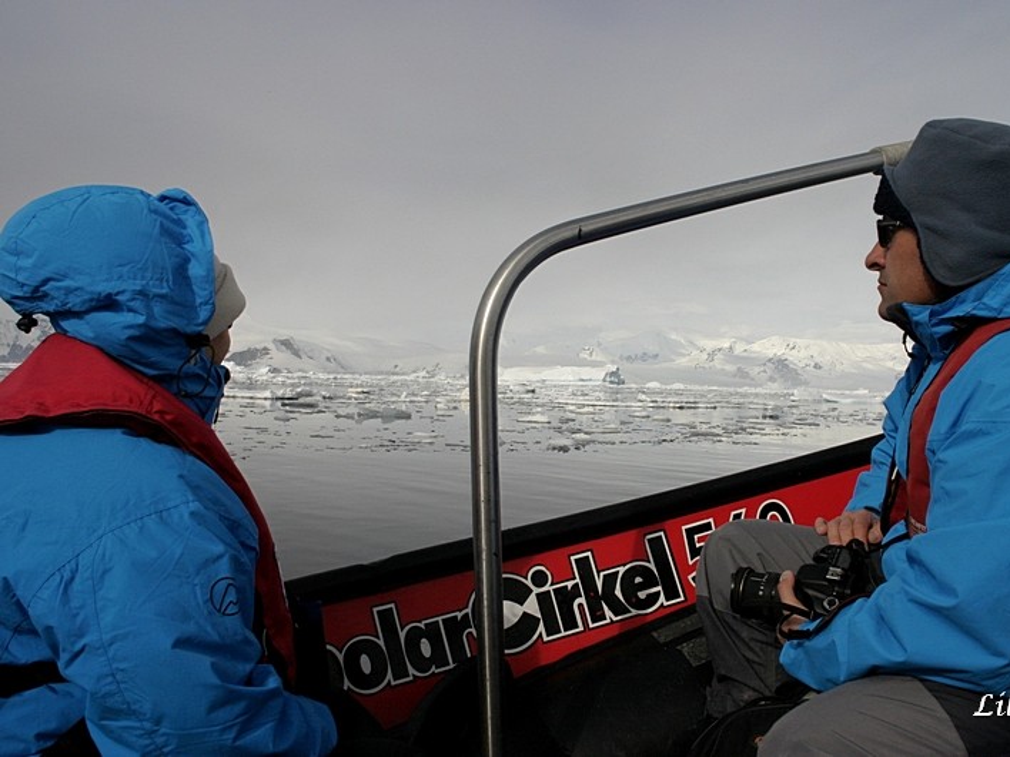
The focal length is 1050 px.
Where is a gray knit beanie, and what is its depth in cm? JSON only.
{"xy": [976, 196], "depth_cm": 120.2}
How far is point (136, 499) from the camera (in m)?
0.993
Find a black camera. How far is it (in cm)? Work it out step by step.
Pixel: (809, 585)
Edge pixels: (729, 605), (878, 566)
Span in the image = √((878 - 729)² + (605 - 566)²) = 154 px
True span ≈ 18.9 cm
Depth = focal length × true span / span in the image = 1050 × 18.9 / 154 = 128.9 cm
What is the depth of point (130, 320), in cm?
107.8
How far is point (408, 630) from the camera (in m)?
1.652
